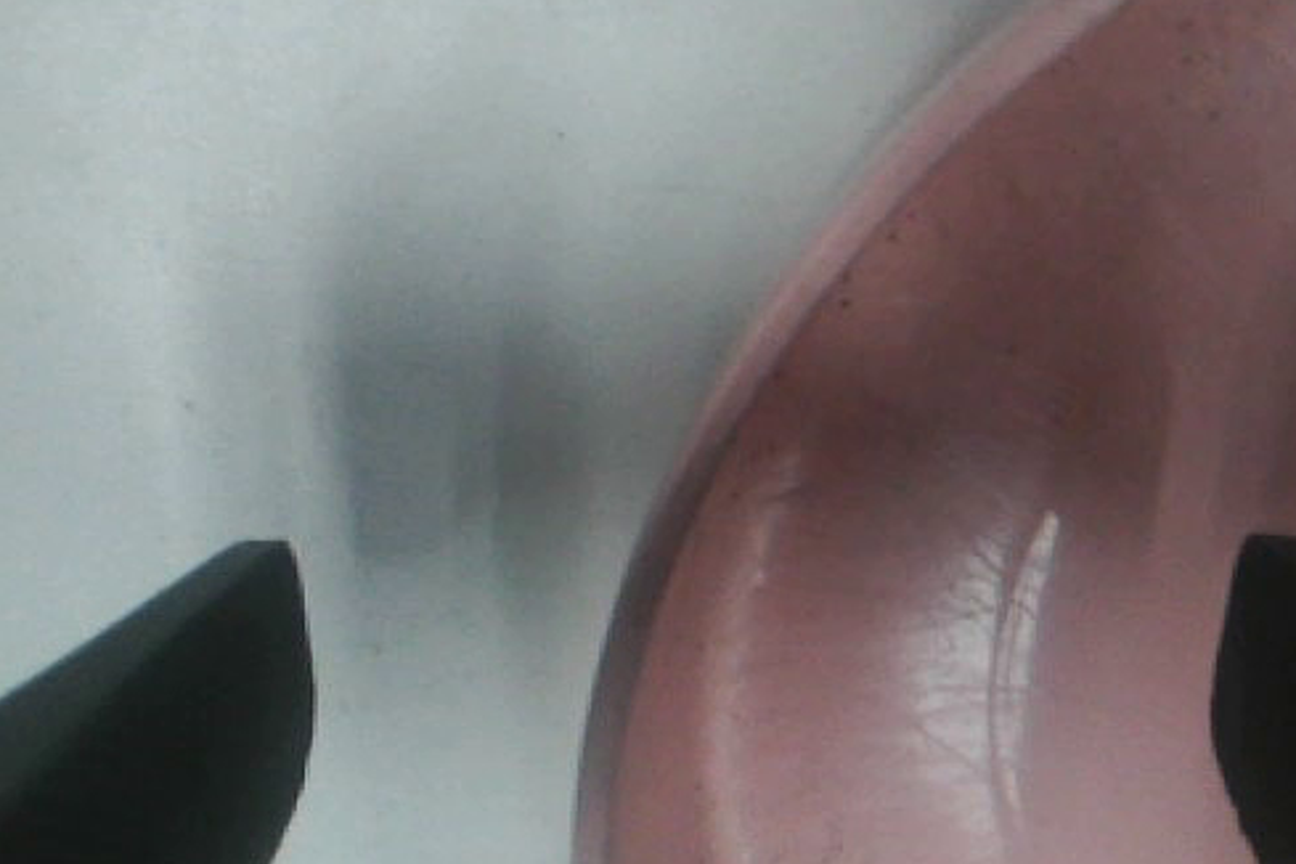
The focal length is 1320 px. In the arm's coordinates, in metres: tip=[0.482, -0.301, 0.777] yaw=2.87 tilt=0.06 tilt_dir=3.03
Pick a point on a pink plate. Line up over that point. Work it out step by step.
Pink plate: pixel (1231, 253)
Going straight down, the gripper lands at: (748, 542)
Error right in the picture ≈ 0.047 m
Error up in the picture ≈ 0.031 m
Picture right, in the arm's axes = (cos(yaw), sin(yaw)) = (cos(2.87), sin(2.87)) = (-0.963, 0.268)
Picture up, in the arm's axes = (-sin(yaw), cos(yaw)) = (-0.268, -0.963)
Move = error right * picture right + error up * picture up = 0.047 * (-0.963, 0.268) + 0.031 * (-0.268, -0.963) = (-0.054, -0.017) m
Target = tip + move = (0.482, -0.301) + (-0.054, -0.017) = (0.428, -0.318) m
Distance to move = sqrt((-0.054)^2 + (-0.017)^2) = 0.057 m
Lined up before the move (within 0.02 m)? 0.057 >= 0.02, so no
